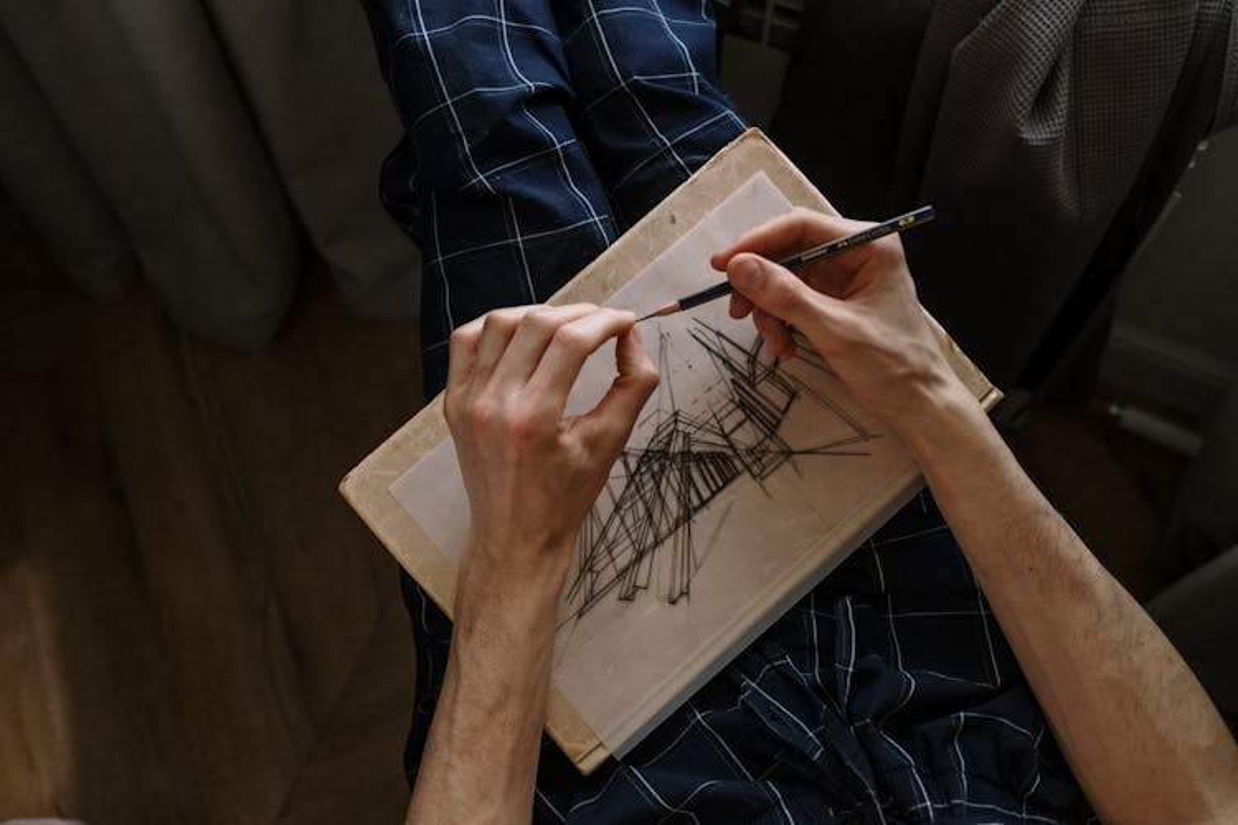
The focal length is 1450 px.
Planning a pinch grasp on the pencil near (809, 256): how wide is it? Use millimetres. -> Around 7 mm, I'd say.
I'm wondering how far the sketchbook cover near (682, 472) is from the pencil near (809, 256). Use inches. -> Straight line: 5.5 in.
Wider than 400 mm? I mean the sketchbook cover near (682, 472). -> No.
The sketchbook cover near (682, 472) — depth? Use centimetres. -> Looks like 80.7 cm.
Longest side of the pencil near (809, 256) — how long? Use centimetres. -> It's 16.3 cm long.
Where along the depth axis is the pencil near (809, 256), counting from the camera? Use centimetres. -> The camera is 75.8 cm from the pencil near (809, 256).
